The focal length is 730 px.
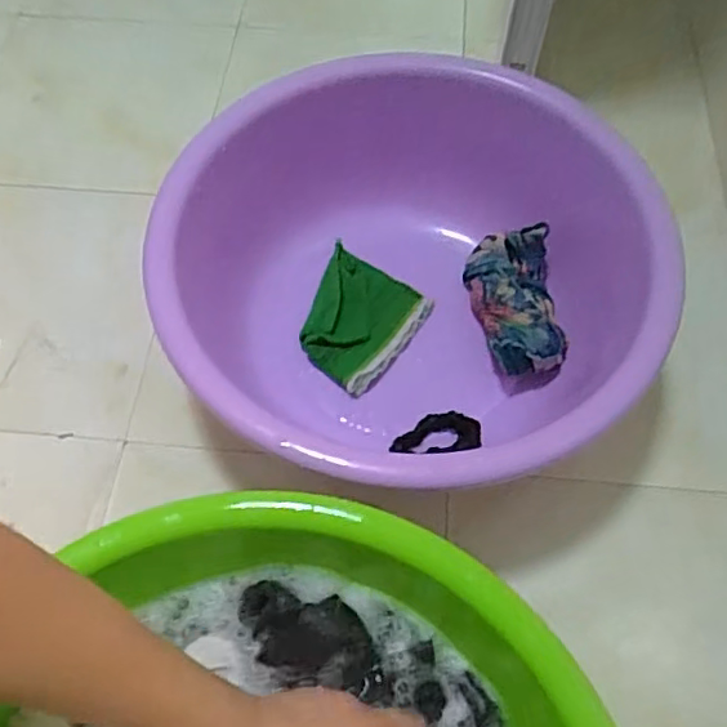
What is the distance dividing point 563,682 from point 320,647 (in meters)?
0.160

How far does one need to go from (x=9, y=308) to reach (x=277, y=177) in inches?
12.08

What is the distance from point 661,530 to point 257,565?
0.359m

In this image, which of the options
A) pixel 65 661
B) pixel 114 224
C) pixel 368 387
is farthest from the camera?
pixel 114 224

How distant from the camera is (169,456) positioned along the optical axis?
671mm

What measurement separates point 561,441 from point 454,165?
34.2 cm

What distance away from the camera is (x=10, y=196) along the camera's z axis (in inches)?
32.27

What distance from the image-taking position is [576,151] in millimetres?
663

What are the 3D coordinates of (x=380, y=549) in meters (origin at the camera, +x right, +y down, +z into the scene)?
(0.011, 0.122, 0.476)

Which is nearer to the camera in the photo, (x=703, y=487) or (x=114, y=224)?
(x=703, y=487)

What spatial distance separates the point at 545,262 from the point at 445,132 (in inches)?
6.36

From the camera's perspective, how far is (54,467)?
2.219 ft

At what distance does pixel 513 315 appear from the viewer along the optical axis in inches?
25.91

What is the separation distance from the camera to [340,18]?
1.009 meters

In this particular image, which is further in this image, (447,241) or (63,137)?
(63,137)

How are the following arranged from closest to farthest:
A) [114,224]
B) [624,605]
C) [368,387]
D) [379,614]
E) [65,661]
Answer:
[65,661], [379,614], [624,605], [368,387], [114,224]

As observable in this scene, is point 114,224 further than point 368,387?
Yes

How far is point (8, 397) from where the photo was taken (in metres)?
0.704

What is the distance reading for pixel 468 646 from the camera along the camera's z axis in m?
0.528

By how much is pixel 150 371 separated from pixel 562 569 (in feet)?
1.314

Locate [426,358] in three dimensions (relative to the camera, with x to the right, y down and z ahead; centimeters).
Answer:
(6.1, -0.4, 70.8)

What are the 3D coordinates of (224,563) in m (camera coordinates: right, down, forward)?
(-0.097, 0.140, 0.509)

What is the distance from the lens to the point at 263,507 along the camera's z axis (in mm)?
484
